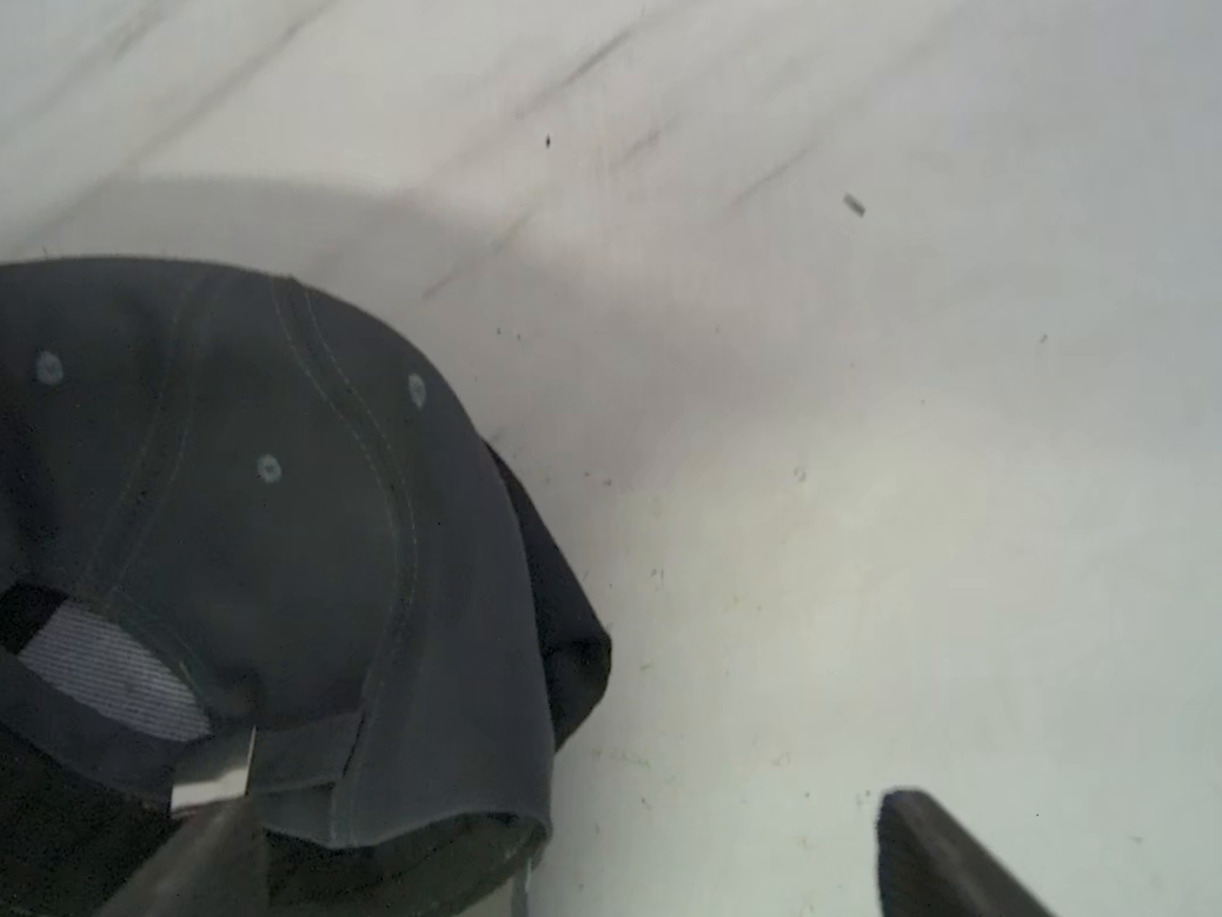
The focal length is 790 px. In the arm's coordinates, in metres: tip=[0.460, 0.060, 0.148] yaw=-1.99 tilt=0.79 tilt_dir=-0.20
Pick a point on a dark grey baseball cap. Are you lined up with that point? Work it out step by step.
Dark grey baseball cap: pixel (128, 529)
Where the gripper would land if lowered straight down: (662, 736)
Error right in the image ~ -0.147 m
Error up in the image ~ 0.050 m
Image right, in the arm's axes = (cos(yaw), sin(yaw)) = (cos(-1.99), sin(-1.99)) = (-0.407, -0.913)
Image up, in the arm's axes = (-sin(yaw), cos(yaw)) = (0.913, -0.407)
Move = error right * image right + error up * image up = -0.147 * (-0.407, -0.913) + 0.050 * (0.913, -0.407) = (0.105, 0.114) m
Target = tip + move = (0.460, 0.060) + (0.105, 0.114) = (0.565, 0.174) m
Distance to move = sqrt(0.105**2 + 0.114**2) = 0.155 m
Lined up (within 0.02 m)? 0.155 >= 0.02, so no
